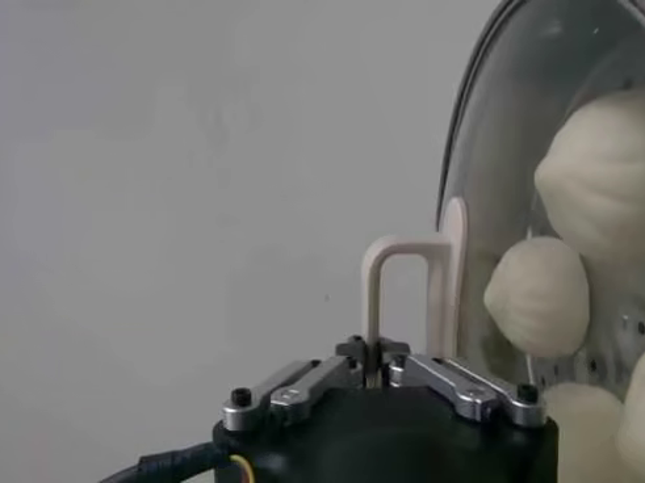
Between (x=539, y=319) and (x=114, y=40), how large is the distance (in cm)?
53.8

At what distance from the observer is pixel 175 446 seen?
573 millimetres

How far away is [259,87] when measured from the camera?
51.9 cm

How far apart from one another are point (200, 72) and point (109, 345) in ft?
1.168

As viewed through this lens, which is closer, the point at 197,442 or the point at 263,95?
the point at 263,95

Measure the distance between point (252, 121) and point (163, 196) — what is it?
14.2 cm

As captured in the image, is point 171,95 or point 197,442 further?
point 197,442

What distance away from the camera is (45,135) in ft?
1.751

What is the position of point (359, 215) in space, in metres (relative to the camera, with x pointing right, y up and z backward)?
(0.046, 0.031, -0.530)

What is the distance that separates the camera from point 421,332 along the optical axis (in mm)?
542

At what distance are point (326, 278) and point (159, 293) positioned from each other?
0.209 metres

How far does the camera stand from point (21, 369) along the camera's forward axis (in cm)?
55.9

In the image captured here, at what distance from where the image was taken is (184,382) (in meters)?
0.563

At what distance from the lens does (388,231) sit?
53.0 cm

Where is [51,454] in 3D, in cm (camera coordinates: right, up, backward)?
(-35.0, -27.7, -57.4)

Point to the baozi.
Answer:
(619, 171)

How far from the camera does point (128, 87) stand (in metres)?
0.525
